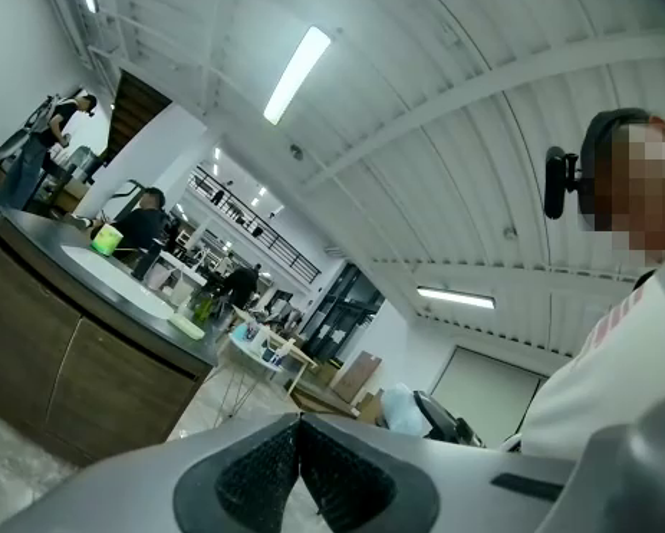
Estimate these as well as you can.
Prompt: How long would a straight line from pixel 305,275 to pixel 343,175 be?
1: 9 ft
2: 14 ft
3: 35 ft
4: 22 ft
Response: 1

Prompt: Pixel 289,187 is how far from pixel 280,165? I need it in feet. Roughly is fine.
Response: 1 ft

Prompt: Would you say pixel 132,385 sits under 0.6 ft away from the camera?
1: Yes
2: No
Response: 2

Prompt: Report the depth value at pixel 343,175.
1: 4 ft
2: 6 ft
3: 3 ft
4: 9 ft
Response: 4

